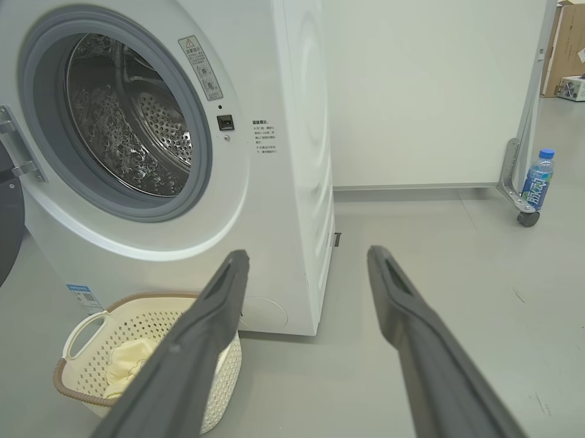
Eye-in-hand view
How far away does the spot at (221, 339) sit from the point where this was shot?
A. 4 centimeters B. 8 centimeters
B. 8 centimeters
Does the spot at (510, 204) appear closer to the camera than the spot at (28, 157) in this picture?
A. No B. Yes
A. No
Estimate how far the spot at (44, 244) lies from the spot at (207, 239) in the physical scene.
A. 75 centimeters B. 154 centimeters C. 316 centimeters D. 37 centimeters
D. 37 centimeters
